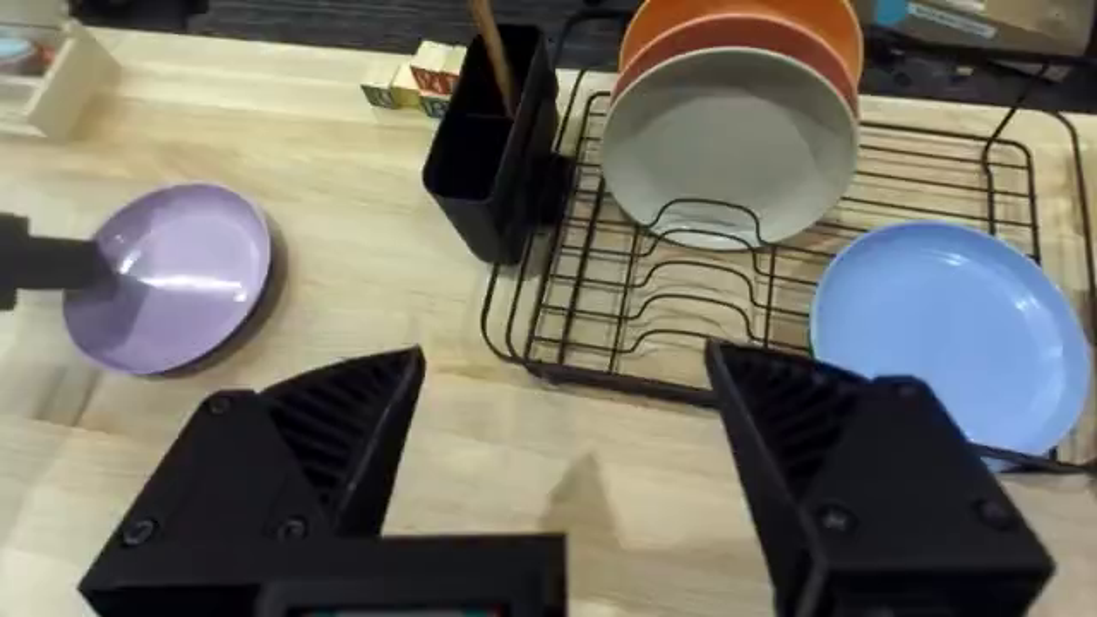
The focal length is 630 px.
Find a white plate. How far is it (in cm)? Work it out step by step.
Pixel: (729, 139)
Edges: (602, 149), (854, 149)
Size in pixels = 854 - 602 = 252 px
Physical size ~ 17.2 cm
Distance = focal length * physical size / size in pixels = 630 * 17.2 / 252 = 43.0 cm
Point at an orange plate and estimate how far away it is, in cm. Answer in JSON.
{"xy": [737, 26], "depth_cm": 39.1}
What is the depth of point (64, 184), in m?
0.600
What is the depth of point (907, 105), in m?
0.554
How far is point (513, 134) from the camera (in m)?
0.420
